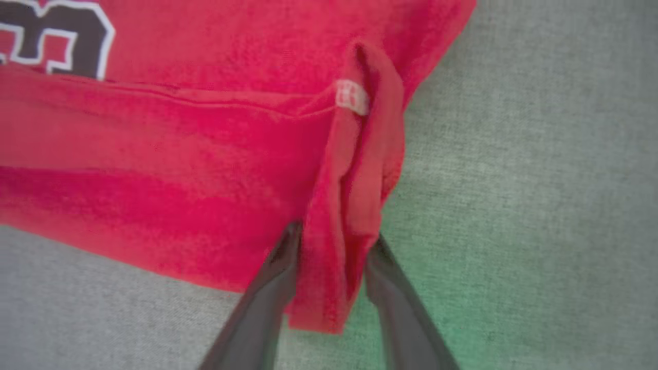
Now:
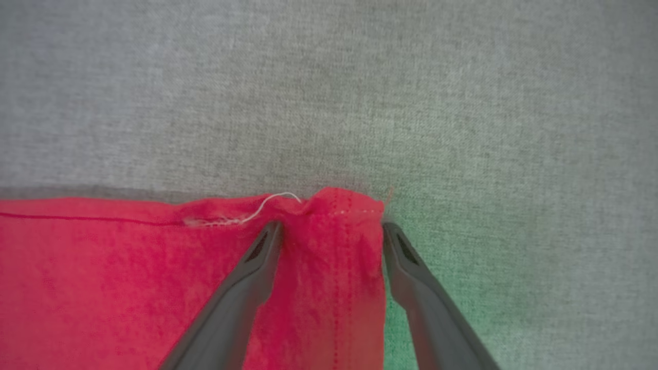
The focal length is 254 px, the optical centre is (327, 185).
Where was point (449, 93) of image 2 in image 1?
out of view
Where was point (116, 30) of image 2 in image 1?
out of view
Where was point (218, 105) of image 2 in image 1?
out of view
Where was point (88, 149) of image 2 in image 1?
out of view
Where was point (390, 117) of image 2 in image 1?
out of view
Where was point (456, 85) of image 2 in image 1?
out of view
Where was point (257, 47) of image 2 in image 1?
out of view
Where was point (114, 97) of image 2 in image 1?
out of view
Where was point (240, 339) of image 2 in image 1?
on the gripper
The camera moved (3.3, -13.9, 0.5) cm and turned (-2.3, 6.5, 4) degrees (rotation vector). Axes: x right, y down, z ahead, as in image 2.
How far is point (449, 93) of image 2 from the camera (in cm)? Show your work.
In image 1: out of view, so can't triangulate
Estimated depth ≈ 11.6 cm
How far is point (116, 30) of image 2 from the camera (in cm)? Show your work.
In image 1: out of view, so can't triangulate
Estimated depth ≈ 10.4 cm
